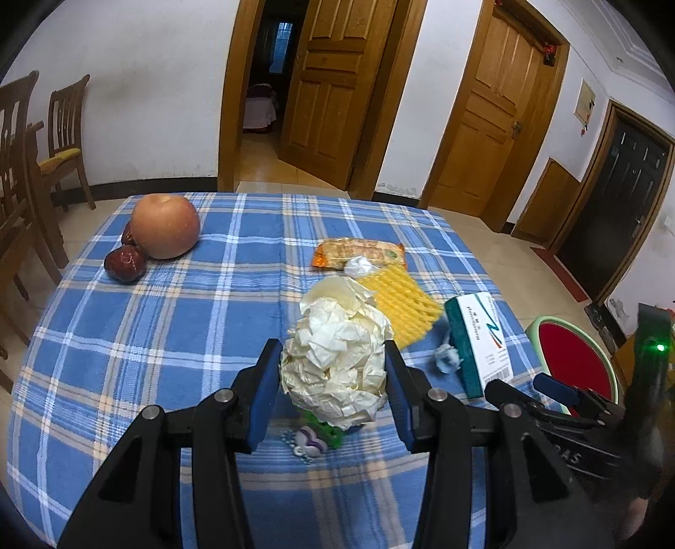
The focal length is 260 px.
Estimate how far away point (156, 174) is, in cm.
123.0
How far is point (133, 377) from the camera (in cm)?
13.7
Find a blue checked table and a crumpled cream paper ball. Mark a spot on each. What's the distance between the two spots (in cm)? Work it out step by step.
Blue checked table: at (177, 338), depth ≈ 17.3 cm
Crumpled cream paper ball: at (338, 359), depth ≈ 9.5 cm
Offset in the image plane ≈ 12.5 cm
Depth offset = 17.3 - 9.5 = 7.8 cm
Straight-line distance = sqrt(offset in the image plane^2 + depth offset^2) = sqrt(12.5^2 + 7.8^2) = 14.7 cm
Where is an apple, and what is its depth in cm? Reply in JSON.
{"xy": [165, 226], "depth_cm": 20.0}
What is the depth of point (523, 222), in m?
1.957
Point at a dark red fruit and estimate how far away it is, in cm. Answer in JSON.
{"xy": [125, 262], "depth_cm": 18.3}
